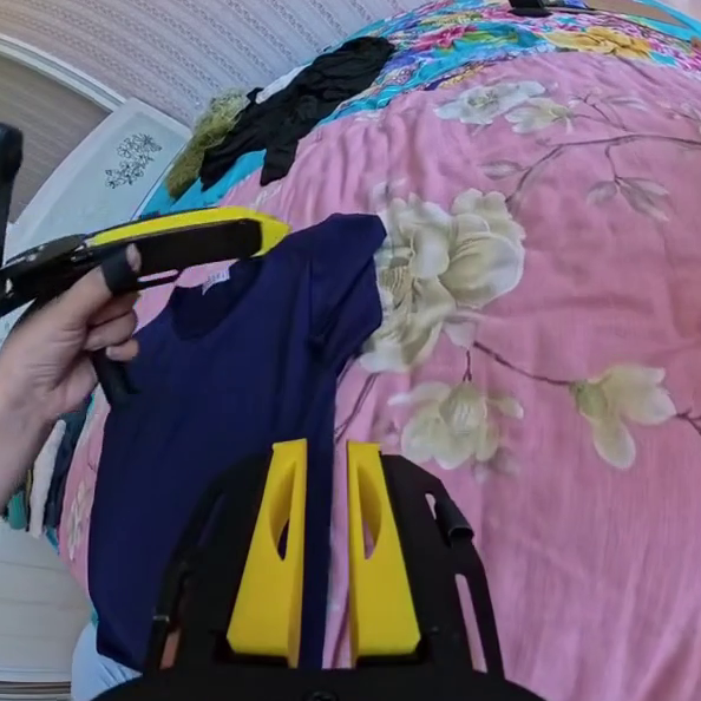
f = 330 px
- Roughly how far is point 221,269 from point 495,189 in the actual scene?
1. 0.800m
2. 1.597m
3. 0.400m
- 3
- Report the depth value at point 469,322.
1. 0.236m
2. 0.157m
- 1
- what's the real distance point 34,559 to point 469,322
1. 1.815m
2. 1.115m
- 1
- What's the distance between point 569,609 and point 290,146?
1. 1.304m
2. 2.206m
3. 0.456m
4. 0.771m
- 4
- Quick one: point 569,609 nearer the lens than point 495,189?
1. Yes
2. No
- 1
